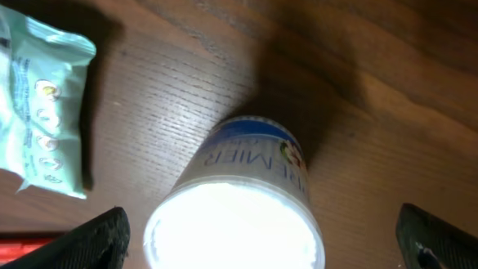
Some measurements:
**Compute the x-y correction (tool frame, no approach) needed to point the gripper at the label at column 250, row 149. Roughly is fine. Write numbers in words.**
Left: four millimetres / up: ten millimetres

**Give me the range from the camera to the white round container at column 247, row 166. Roughly is fine. Write numbers in words.**
One hundred fifteen millimetres

**Report the depth value at the label at column 250, row 149. Roughly is fine. Write numbers in words.**
One hundred twenty-nine millimetres

**How far must the end effector travel sideways and vertically to aim directly at the white round container? Roughly is fine. Write numbers in words.**
Left: five millimetres / up: ten millimetres

